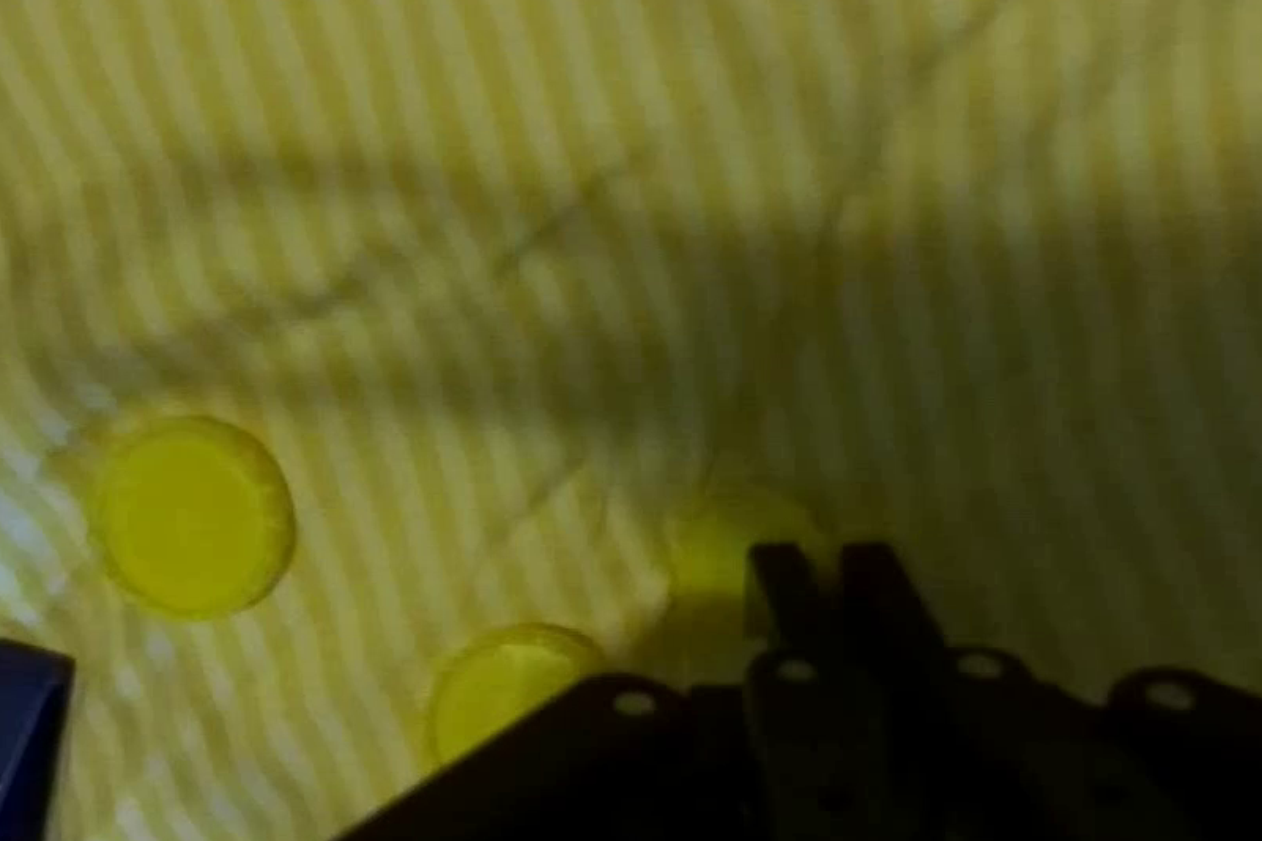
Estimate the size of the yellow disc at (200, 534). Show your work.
True size ≈ 3.2 cm
Endpoints: (153, 422), (232, 611)
Apparent size = √((232 − 153)² + (611 − 422)²) = 205 px
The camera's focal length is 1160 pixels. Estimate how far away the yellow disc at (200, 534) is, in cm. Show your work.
Distance = focal length × true size ÷ apparent size = 1160 × 3.2 ÷ 205 = 18.1 cm
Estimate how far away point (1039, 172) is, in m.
0.149
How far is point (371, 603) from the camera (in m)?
0.183
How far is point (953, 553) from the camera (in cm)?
16.0
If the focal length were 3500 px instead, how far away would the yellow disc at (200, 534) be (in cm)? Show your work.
Distance = focal length × true size ÷ apparent size = 3500 × 3.2 ÷ 205 = 54.6 cm
